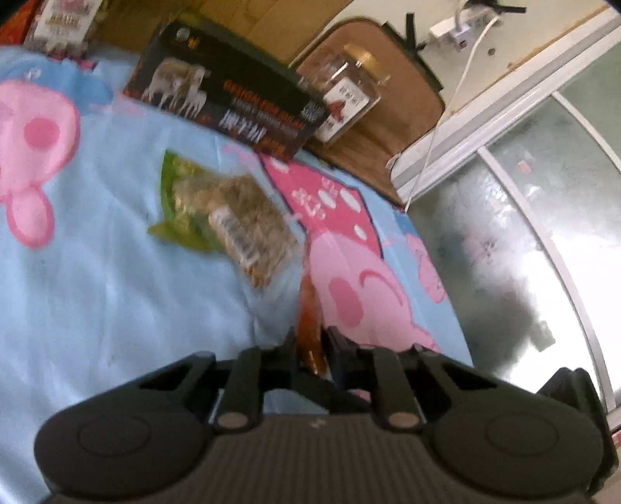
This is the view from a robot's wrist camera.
**Question:** Depth of the green packet near (175,201) from the viewer? Give it in centimetres.
**Answer:** Looks like 15.5 centimeters.

**Question:** Give an estimate of the distance between the green packet near (175,201) and the point at (198,450). Give it in centimetres.
**Answer:** It's about 14.6 centimeters.

**Question:** Of the blue cartoon-print sheet near (97,290) and the point at (536,164), which sits deeper in the scene?
**Answer:** The point at (536,164) is the farther one.

**Question:** What's the spatial distance between the point at (134,336) and the blue cartoon-print sheet near (97,290)? Give it in centimetres.
**Answer:** It comes to 2.7 centimeters.

**Question:** If I'm looking through this camera, how far away is the point at (254,137)? Give it in centimetres.
**Answer:** Around 26.9 centimeters.

**Question:** the depth at the point at (138,116)? Give it in centimetres.
**Answer:** Somewhere near 17.7 centimeters.

**Question:** What's the camera's distance to the point at (134,336)? Give it in centimetres.
**Answer:** I'd say 10.7 centimeters.

